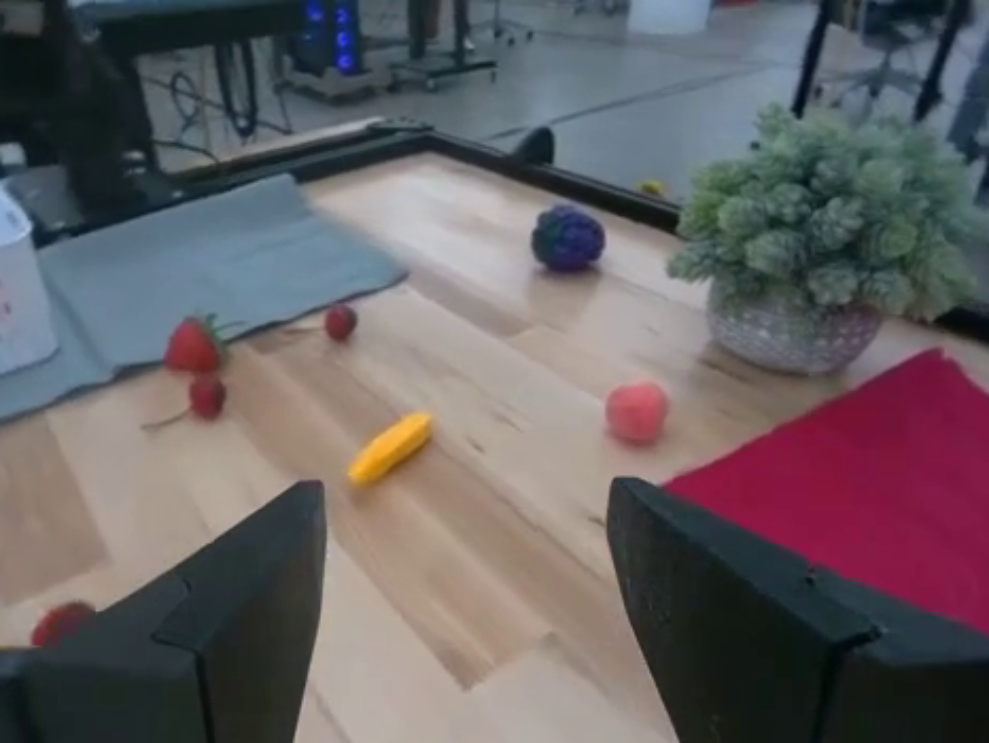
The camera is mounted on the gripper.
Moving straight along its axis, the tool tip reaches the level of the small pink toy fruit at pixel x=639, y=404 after 23 cm.
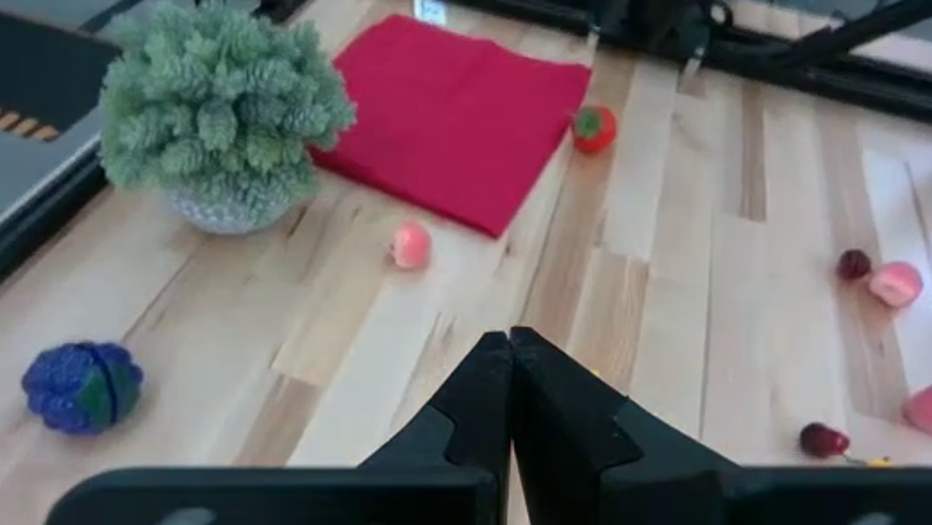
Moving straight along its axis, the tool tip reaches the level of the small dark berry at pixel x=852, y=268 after 30 cm.
